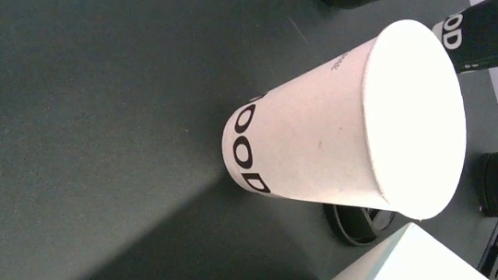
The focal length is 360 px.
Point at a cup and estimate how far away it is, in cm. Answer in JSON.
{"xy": [364, 131], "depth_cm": 13.8}
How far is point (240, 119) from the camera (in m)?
0.219
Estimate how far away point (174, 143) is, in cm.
21.3
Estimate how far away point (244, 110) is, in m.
0.219
